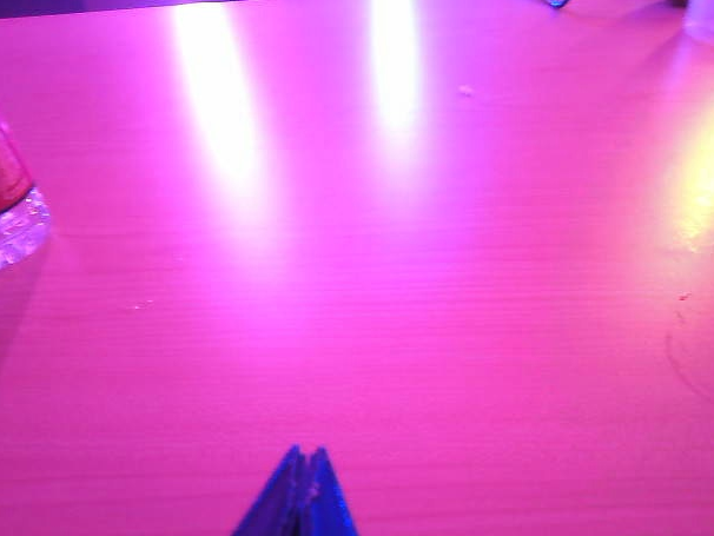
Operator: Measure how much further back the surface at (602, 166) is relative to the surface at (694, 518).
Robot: From the viewpoint, the surface at (602, 166) is farther than the surface at (694, 518) by approximately 185 mm.
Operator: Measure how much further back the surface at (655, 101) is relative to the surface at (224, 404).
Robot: From the viewpoint, the surface at (655, 101) is farther than the surface at (224, 404) by approximately 206 mm.
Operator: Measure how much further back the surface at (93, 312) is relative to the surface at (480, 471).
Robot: From the viewpoint, the surface at (93, 312) is farther than the surface at (480, 471) by approximately 86 mm.
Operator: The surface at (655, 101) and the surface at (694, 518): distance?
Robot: A string stretched from the surface at (655, 101) to the surface at (694, 518) would measure 370 mm.
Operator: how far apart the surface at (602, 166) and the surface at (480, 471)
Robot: A string stretched from the surface at (602, 166) to the surface at (480, 471) would measure 257 mm.
